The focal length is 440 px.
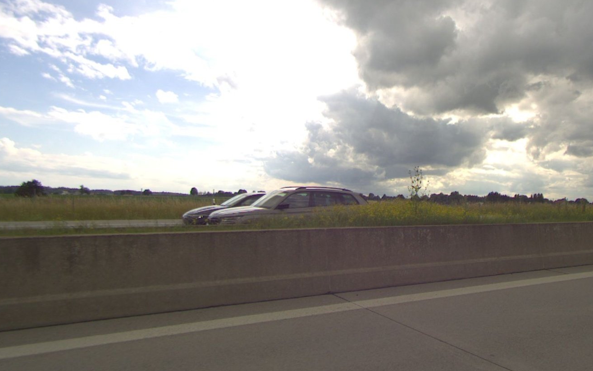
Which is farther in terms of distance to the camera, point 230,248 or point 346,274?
point 346,274

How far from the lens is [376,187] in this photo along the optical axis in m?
13.3

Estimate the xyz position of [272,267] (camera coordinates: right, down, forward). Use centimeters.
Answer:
(-32, 108, 616)

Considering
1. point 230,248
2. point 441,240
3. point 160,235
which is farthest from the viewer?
point 441,240

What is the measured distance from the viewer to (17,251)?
494 cm

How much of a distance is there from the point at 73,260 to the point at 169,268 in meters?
1.02

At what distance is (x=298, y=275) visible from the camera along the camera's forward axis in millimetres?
6281

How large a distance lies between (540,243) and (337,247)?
16.1 ft

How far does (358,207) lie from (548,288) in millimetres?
3575

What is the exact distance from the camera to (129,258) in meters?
5.42

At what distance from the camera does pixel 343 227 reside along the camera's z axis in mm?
6747

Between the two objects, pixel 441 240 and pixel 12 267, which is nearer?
pixel 12 267

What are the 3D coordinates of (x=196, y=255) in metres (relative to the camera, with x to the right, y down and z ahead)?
(-1.25, 0.86, 5.75)

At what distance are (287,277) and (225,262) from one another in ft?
2.92

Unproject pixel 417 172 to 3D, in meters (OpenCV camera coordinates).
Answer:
(2.22, -0.23, 7.95)

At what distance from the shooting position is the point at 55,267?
16.7 ft

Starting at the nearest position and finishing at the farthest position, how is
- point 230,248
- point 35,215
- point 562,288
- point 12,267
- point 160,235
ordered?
point 12,267 < point 160,235 < point 230,248 < point 562,288 < point 35,215

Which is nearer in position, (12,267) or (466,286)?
(12,267)

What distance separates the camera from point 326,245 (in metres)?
6.58

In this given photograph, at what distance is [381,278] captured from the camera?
6884mm

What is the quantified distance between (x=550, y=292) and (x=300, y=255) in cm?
377

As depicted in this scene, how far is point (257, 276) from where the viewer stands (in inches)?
240

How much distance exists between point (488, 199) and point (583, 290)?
37750 millimetres
